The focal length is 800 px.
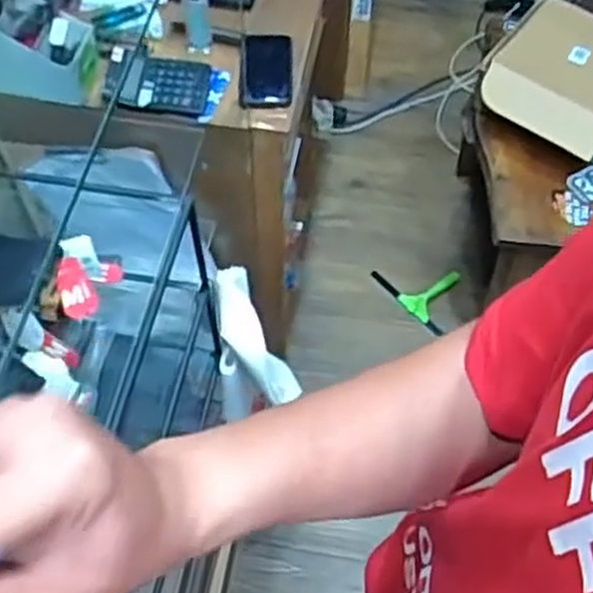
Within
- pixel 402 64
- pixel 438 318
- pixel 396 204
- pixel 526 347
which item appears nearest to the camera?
pixel 526 347

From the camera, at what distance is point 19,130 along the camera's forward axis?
1.158 metres

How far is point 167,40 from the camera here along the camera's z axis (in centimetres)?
118.7

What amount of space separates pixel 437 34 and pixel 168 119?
4.942ft

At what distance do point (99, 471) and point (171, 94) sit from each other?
93.9 cm

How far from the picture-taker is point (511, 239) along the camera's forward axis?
53.46 inches

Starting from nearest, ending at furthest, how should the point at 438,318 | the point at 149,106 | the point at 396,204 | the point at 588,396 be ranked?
the point at 588,396
the point at 149,106
the point at 438,318
the point at 396,204

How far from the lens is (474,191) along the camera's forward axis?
1.944m

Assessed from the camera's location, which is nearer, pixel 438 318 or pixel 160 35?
pixel 160 35

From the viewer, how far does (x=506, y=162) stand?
142.6 cm

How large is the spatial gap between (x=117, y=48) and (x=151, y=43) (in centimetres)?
7.0

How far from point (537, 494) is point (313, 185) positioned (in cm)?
169.3

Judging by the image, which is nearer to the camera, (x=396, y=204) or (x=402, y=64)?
(x=396, y=204)

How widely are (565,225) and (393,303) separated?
54.0cm

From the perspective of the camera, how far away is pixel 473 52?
2.258 m

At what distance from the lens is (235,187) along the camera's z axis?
131.2 cm

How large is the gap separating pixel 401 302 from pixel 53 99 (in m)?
0.962

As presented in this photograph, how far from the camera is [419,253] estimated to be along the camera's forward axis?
1.933 m

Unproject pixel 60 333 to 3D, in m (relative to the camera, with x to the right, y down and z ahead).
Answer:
(-0.278, 0.043, 0.954)

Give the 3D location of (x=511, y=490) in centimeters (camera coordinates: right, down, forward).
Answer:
(8.9, 8.0, 32.5)

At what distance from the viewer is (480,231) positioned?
1.854 m

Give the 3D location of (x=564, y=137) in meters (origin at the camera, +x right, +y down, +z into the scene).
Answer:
(0.470, -0.280, 1.376)

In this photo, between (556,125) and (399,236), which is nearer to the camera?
(556,125)
